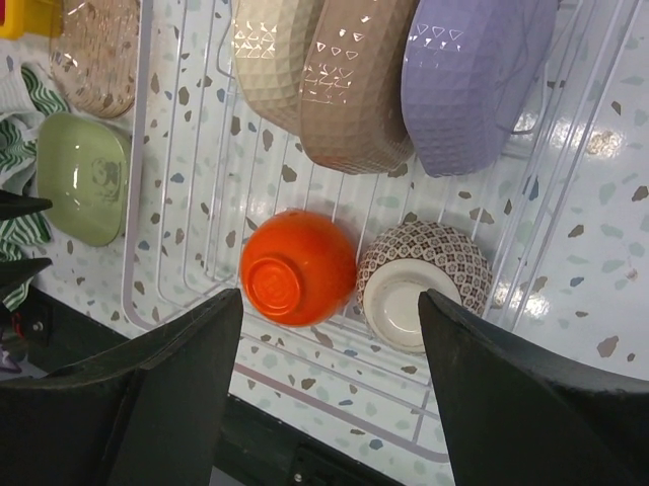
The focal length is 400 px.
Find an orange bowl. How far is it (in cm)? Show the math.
Pixel: (298, 262)
Edges: (258, 229), (338, 309)
Size in pixels = √((338 - 258)² + (309 - 229)²) = 113 px
Physical size ≈ 10.1 cm
Depth = focal length · physical size / size in pixels = 400 · 10.1 / 113 = 35.8 cm
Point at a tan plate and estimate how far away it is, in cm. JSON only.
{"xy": [93, 56], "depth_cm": 45.7}
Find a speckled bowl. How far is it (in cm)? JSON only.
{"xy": [274, 29], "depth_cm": 21.1}
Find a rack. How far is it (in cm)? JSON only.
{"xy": [217, 169], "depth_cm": 42.3}
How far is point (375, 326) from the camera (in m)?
0.309
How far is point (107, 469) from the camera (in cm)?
6.6
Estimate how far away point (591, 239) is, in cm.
31.0
